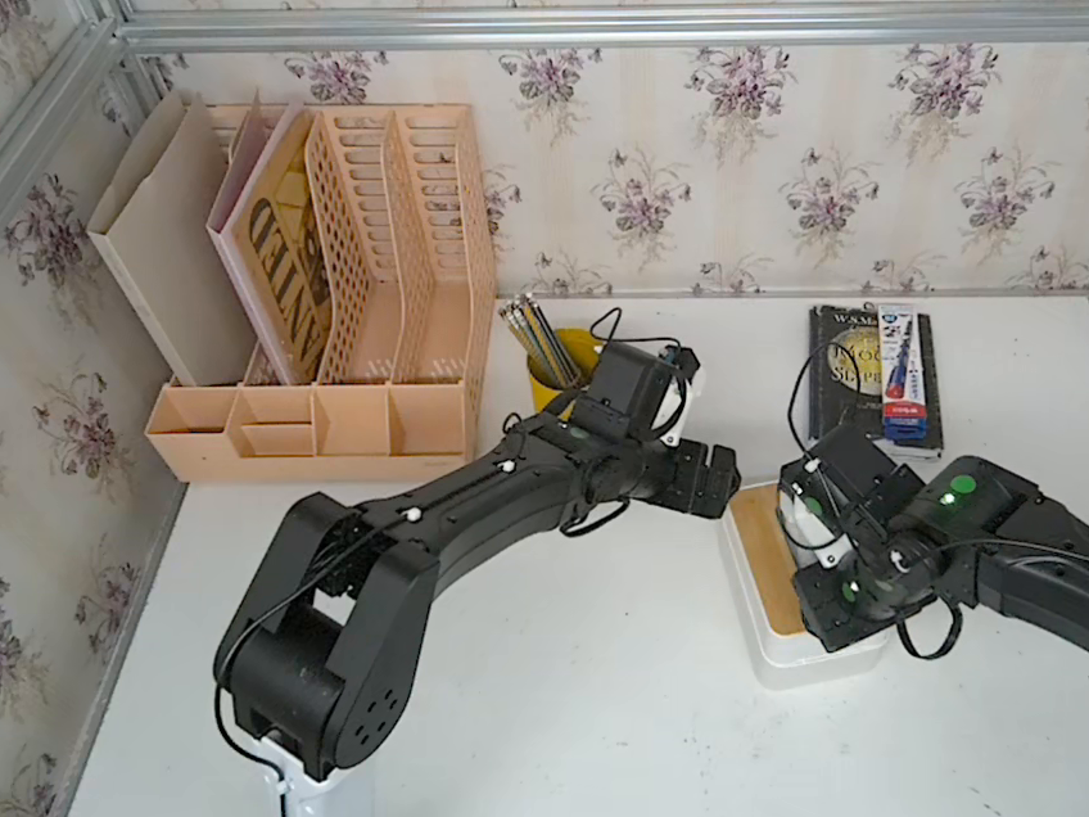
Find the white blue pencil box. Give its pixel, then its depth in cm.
(903, 338), 114.4 cm
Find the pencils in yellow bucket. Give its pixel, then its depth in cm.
(536, 337), 98.8 cm
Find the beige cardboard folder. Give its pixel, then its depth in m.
(150, 217), 0.873 m
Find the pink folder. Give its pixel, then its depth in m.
(261, 130), 1.037 m
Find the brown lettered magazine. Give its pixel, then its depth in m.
(278, 216), 0.954 m
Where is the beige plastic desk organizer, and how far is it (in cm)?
(366, 231), 117.0 cm
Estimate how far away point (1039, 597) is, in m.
0.53
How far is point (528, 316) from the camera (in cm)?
97.3
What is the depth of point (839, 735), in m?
0.87
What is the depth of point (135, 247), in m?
0.88
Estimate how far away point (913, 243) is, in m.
1.21
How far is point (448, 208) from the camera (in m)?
1.17
